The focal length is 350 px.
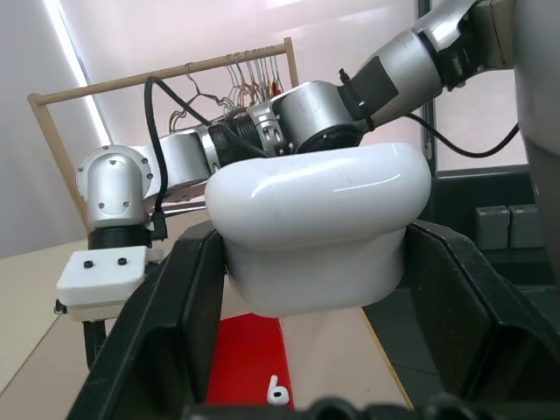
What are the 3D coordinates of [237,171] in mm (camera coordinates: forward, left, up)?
(82, 10, 9)

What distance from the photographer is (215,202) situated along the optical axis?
79mm

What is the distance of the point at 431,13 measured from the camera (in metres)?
0.287

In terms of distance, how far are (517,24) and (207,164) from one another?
10.18 inches

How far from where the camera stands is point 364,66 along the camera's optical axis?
30.9 cm

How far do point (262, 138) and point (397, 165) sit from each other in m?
0.242

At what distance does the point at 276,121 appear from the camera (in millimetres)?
316

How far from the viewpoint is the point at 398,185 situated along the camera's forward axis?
0.250ft

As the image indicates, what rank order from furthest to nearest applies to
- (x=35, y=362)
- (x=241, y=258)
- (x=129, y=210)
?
(x=35, y=362)
(x=129, y=210)
(x=241, y=258)

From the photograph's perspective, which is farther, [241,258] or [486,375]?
[241,258]

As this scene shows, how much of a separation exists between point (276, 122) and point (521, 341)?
0.279m

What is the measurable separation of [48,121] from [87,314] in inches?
32.59

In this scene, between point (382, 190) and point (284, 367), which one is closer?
point (382, 190)

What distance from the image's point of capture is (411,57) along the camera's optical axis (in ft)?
0.925

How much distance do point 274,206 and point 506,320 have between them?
48 mm

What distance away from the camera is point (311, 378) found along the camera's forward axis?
287 millimetres

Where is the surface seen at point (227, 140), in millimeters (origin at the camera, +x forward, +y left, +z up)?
(312, 46, 64)

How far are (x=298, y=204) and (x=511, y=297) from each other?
0.044 meters

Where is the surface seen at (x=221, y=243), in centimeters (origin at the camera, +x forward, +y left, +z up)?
(9.4, 1.6, -0.9)

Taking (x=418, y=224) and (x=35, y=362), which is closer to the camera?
(x=418, y=224)

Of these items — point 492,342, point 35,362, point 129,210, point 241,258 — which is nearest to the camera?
point 492,342

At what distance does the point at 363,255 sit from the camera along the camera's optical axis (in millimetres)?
90

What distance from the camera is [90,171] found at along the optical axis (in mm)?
274
